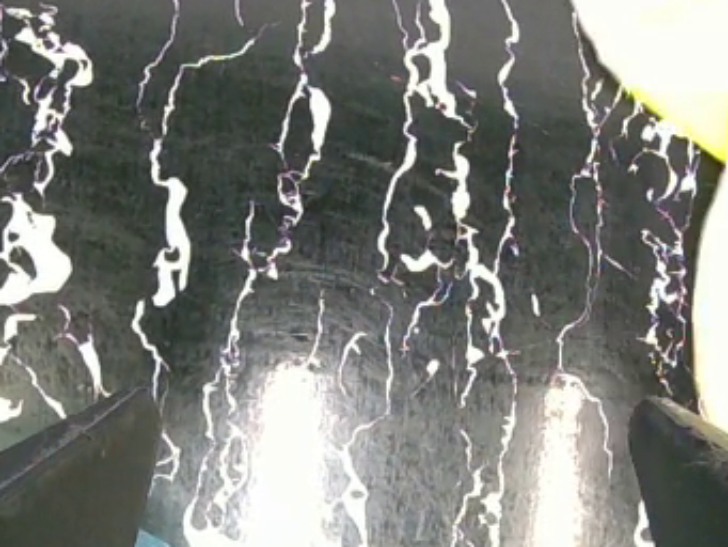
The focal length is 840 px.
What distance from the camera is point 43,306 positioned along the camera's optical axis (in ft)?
1.088

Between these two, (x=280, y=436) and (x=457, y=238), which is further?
(x=457, y=238)

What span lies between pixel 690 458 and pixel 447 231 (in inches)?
10.48

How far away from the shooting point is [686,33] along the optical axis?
1.382 ft

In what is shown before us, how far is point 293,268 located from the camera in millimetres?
361

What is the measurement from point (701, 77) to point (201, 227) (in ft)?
0.864

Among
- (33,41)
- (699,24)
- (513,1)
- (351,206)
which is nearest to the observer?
(33,41)

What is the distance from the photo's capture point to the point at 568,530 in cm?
39.3

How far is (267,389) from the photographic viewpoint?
0.355 metres

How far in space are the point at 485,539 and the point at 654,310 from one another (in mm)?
141

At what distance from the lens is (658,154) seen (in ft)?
1.364

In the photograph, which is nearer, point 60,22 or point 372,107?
point 60,22

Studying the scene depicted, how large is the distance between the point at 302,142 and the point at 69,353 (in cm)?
13.0

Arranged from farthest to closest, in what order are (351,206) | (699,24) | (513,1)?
(699,24) → (513,1) → (351,206)

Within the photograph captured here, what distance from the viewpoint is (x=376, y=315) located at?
37.0cm

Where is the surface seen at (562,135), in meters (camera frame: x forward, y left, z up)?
(0.400, -0.096, 0.066)

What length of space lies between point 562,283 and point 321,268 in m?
0.119

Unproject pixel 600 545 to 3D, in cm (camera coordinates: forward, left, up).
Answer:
(39.8, -11.7, -13.4)

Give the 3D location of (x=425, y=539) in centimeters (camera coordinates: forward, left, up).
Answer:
(37.3, -2.8, -12.1)

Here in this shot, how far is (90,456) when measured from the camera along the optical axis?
118 millimetres

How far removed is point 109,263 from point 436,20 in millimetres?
181

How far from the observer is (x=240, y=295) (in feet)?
1.160

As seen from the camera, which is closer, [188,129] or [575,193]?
[188,129]
